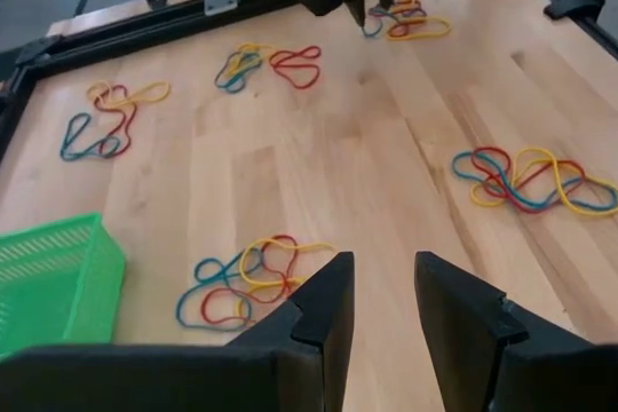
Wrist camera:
The camera depth at the green basket located at (54, 263) is 33.9 centimetres.
Laterally, the green basket located at (54, 263) lies away from the gripper tips by 28.7 centimetres left.
